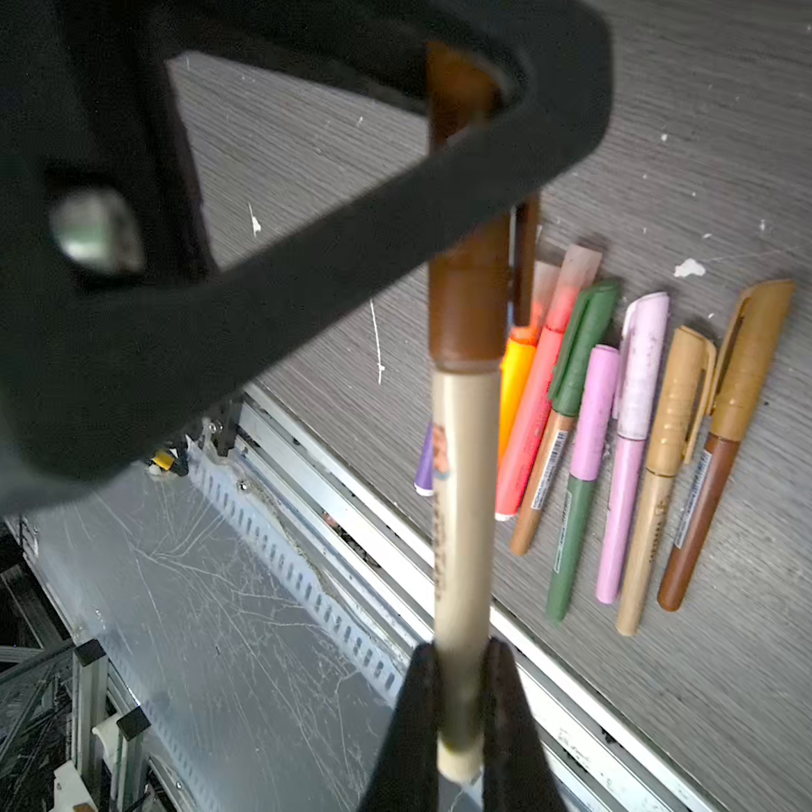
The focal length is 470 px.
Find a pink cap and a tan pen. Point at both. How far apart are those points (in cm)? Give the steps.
Pink cap: at (603, 366), depth ~ 19.9 cm
Tan pen: at (682, 407), depth ~ 18.9 cm
Gap in the image plane ~ 3.3 cm
Depth gap = 19.9 - 18.9 = 1.0 cm
Total distance = sqrt(gap in the image plane**2 + depth gap**2) = sqrt(3.3**2 + 1.0**2) = 3.4 cm
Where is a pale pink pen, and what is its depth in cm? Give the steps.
Pixel: (650, 311)
Opposite edges: (603, 602), (649, 294)
Apparent size = sqrt((649 - 603)**2 + (602 - 294)**2) = 311 px
Actual size ~ 13.5 cm
Depth = focal length * actual size / apparent size = 470 * 13.5 / 311 = 20.4 cm
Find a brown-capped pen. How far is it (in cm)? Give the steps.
Pixel: (765, 302)
Opposite edges: (662, 607), (771, 281)
Apparent size = sqrt((771 - 662)**2 + (607 - 281)**2) = 344 px
Actual size ~ 13.5 cm
Depth = focal length * actual size / apparent size = 470 * 13.5 / 344 = 18.4 cm
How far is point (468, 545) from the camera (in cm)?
7.3
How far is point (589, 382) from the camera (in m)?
0.20
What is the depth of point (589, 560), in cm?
23.7
